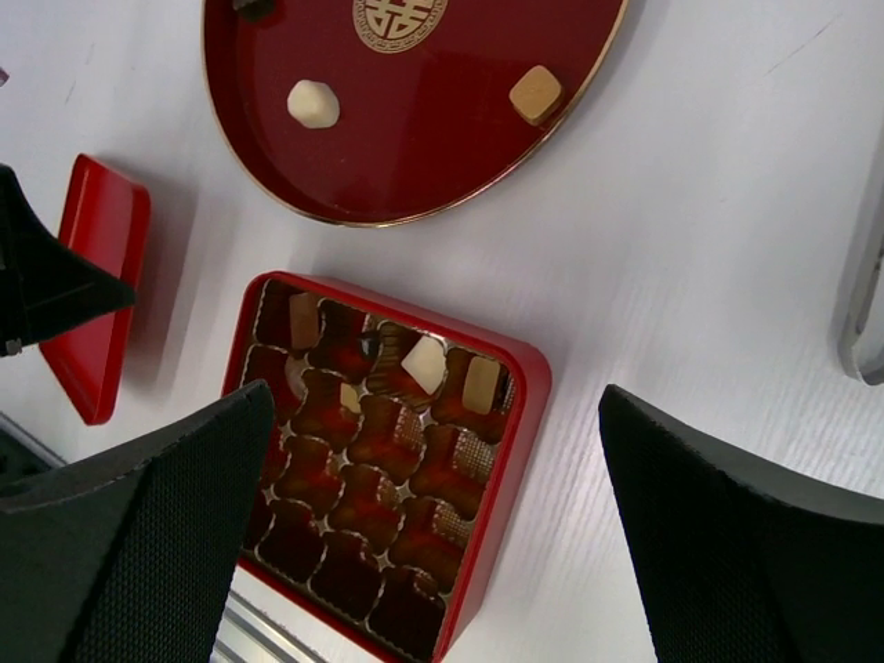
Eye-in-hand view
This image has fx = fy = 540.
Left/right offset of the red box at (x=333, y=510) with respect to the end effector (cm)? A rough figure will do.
left: 6

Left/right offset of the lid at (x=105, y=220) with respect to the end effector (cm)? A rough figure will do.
left: 28

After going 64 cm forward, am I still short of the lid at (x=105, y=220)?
nope

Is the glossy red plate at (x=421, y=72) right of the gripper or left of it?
left

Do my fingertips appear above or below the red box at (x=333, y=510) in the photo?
above

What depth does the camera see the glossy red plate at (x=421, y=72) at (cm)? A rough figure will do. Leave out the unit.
34

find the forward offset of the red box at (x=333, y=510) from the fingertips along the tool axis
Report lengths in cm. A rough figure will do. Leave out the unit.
4

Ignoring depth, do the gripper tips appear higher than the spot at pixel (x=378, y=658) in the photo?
yep

